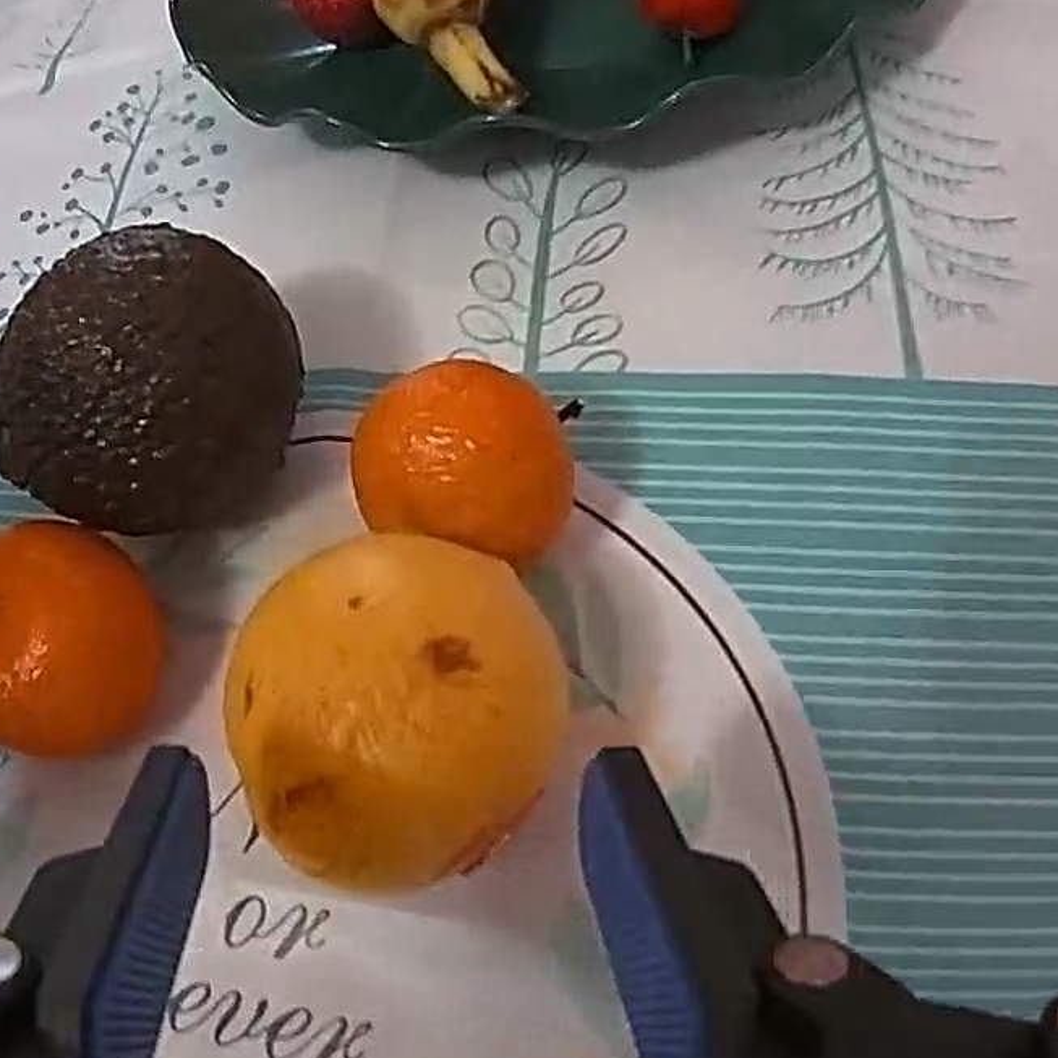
- Which of the green plate or the avocado is the shorter distance from the camera?
- It's the avocado.
- Quick check: width of the yellow fruit at (392, 681)?
- 4.9 cm
- What is the true 3D distance from the yellow fruit at (392, 681) to the green plate at (600, 73)?
- Looks like 17.8 cm.
- What distance separates the yellow fruit at (392, 681) from the camera?
- Depth: 13.0 cm.
